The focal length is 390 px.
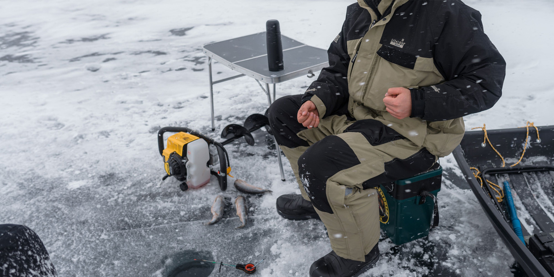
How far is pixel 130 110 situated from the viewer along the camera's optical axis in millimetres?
3859

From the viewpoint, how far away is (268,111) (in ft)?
6.93

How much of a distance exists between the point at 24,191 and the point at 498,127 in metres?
3.57

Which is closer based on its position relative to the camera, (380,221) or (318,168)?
(318,168)

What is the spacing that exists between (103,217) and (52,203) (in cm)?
43

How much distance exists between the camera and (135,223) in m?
2.32

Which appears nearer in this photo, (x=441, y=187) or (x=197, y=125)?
(x=441, y=187)

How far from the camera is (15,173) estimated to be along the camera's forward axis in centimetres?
288

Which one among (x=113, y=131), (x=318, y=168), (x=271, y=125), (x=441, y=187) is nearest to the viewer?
(x=318, y=168)

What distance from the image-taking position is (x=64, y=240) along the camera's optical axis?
221 centimetres

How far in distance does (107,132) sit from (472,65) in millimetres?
2997

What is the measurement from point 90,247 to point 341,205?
1.46 metres

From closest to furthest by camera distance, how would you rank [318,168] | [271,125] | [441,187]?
1. [318,168]
2. [271,125]
3. [441,187]

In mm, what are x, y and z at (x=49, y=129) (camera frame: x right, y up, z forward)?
(-2082, 78, 3539)

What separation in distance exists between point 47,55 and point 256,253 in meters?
5.64

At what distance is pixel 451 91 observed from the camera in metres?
1.51

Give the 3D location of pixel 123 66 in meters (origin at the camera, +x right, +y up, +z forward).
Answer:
(-2.09, 0.98, 5.27)

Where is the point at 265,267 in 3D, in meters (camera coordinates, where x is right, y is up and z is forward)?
(-0.06, -0.65, 1.94)

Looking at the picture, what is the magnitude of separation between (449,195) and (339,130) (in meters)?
1.00

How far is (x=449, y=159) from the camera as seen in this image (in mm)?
2768

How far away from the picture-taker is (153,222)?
233 cm

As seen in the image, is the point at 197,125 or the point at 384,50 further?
the point at 197,125

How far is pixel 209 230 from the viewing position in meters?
2.24
